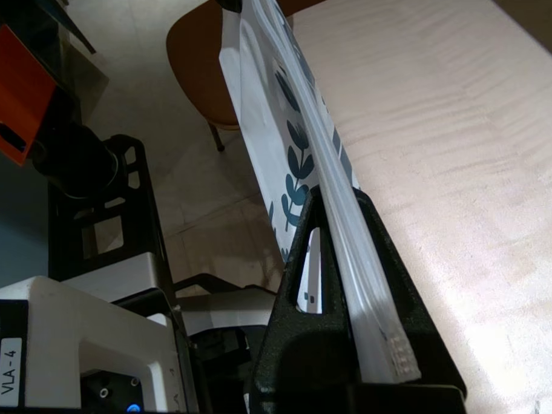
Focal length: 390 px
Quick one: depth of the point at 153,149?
Maybe 150.2 centimeters.
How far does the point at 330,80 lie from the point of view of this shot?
I'd estimate 35.6 centimeters.
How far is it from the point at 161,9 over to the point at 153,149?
~86.1 centimeters
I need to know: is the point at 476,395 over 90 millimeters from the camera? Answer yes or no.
yes
